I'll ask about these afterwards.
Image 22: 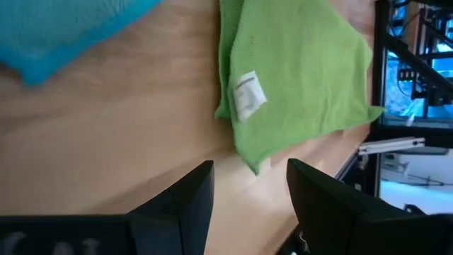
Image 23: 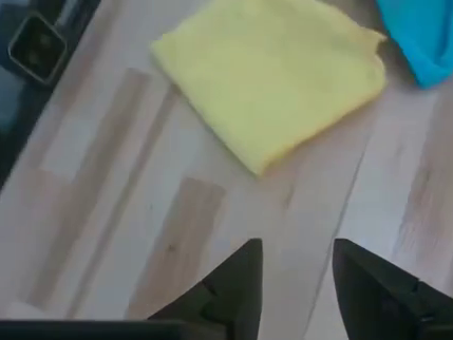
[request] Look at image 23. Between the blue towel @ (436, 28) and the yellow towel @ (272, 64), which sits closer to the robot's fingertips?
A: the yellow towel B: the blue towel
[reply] A
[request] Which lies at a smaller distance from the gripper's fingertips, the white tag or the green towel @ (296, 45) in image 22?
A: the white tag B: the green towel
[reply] A
